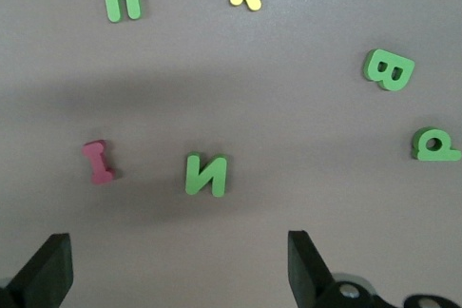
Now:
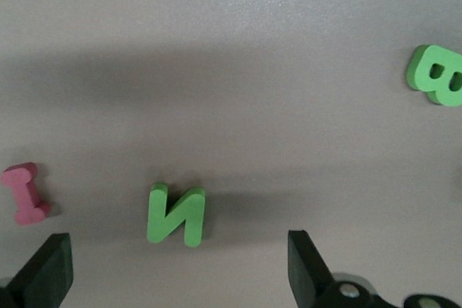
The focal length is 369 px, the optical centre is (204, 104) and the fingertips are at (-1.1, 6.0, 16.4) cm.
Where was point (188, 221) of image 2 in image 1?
[215, 179]
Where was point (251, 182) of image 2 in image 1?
[258, 150]
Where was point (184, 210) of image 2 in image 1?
[212, 170]
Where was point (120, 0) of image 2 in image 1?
[166, 24]
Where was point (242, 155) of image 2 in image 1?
[252, 130]
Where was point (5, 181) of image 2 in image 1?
[84, 152]
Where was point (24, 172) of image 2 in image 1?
[98, 145]
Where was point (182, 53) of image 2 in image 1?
[208, 60]
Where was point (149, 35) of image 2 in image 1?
[186, 48]
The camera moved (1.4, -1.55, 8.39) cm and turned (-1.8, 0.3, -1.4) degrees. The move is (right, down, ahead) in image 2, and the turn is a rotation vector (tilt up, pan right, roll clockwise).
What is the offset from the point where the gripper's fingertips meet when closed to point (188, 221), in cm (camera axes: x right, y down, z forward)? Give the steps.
Same point in image 1: (215, 179)
Lens distortion: small
With the camera's turn undone = (215, 179) rotated by (1.8, -0.3, 1.4) degrees = (211, 167)
Parallax in y = 167 - 221 = -54 px
Pixels from centre = 167 - 104 = 63 px
Depth = (focal length * move down - pixels from centre * move ahead) / parallax = (369 * (-1.55) - 63 * 8.39) / (-54) = (-571.95 - 528.57) / (-54) = -1100.52 / (-54) = 20.4 cm
Right of the camera = (x - centre x) * depth / focal length = (188 - 204) * 20.4 / 369 = -0.9 cm
Down from the camera = (y - centre y) * depth / focal length = (221 - 104) * 20.4 / 369 = 6.5 cm
Offset = (right, down, depth) - fingertips = (-0.9, 6.5, 20.4) - (-1.1, 6.0, 16.4) = (0.2, 0.5, 4.0) cm
If I closed now, would that point be between the fingertips? no
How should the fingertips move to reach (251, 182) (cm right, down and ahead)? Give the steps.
Same point in image 1: (258, 150)
Lens distortion: small
With the camera's turn undone = (258, 150) rotated by (1.8, -0.3, 1.4) degrees = (255, 140)
Parallax in y = 140 - 182 = -42 px
Pixels from centre = 140 - 104 = 36 px
Depth = (focal length * move down - pixels from centre * move ahead) / parallax = (369 * (-1.55) - 36 * 8.39) / (-42) = (-571.95 - 302.04) / (-42) = -873.99 / (-42) = 20.8 cm
Right of the camera = (x - centre x) * depth / focal length = (251 - 204) * 20.8 / 369 = 2.6 cm
Down from the camera = (y - centre y) * depth / focal length = (182 - 104) * 20.8 / 369 = 4.4 cm
Offset = (right, down, depth) - fingertips = (2.6, 4.4, 20.8) - (-1.1, 6.0, 16.4) = (3.7, -1.6, 4.4) cm
If I closed now, would that point be between the fingertips? no
